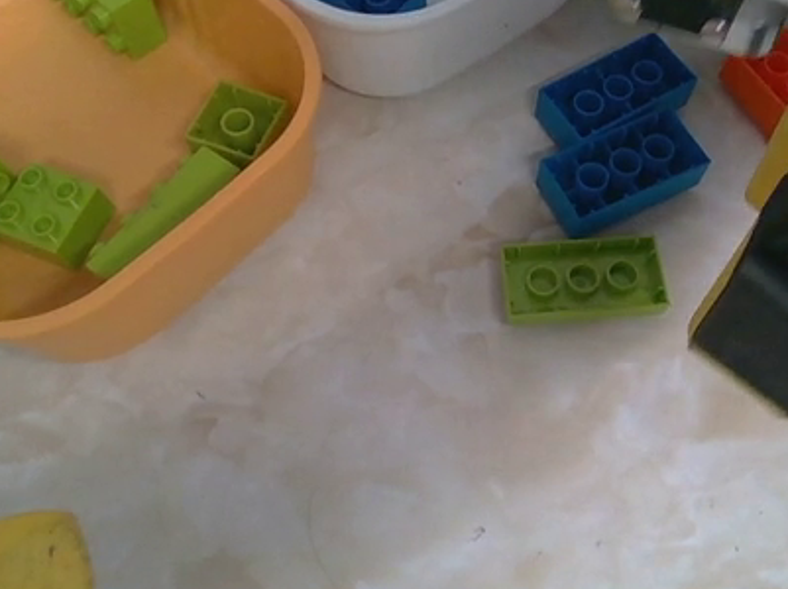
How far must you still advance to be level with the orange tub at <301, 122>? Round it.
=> The approach-axis offset between the TCP and the orange tub at <301, 122> is 19cm.
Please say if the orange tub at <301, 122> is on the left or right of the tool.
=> The lateral correction needed for the orange tub at <301, 122> is to the left.
